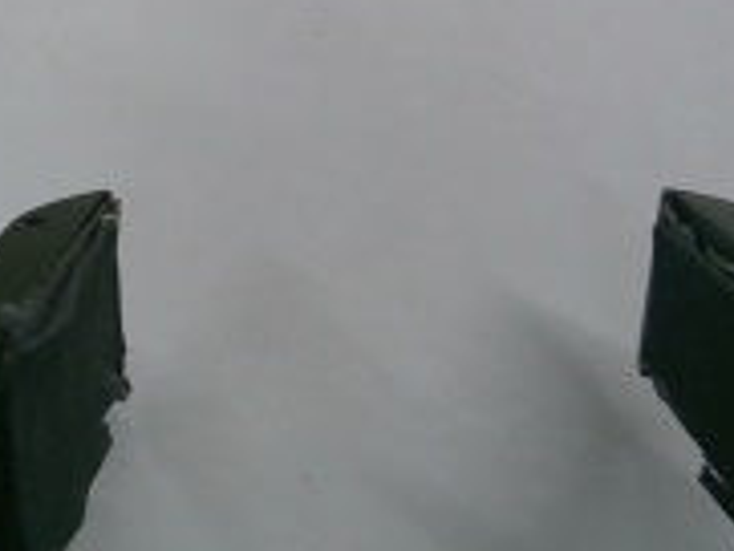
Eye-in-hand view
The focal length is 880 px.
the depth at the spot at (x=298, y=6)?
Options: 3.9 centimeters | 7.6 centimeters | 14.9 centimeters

14.9 centimeters

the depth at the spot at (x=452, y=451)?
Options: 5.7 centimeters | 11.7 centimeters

11.7 centimeters

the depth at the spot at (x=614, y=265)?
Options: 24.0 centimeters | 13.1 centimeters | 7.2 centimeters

13.1 centimeters

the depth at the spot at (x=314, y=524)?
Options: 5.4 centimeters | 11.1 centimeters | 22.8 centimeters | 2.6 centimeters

11.1 centimeters

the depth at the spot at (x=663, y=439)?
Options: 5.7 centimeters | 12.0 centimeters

12.0 centimeters

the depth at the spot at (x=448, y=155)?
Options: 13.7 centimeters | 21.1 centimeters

13.7 centimeters

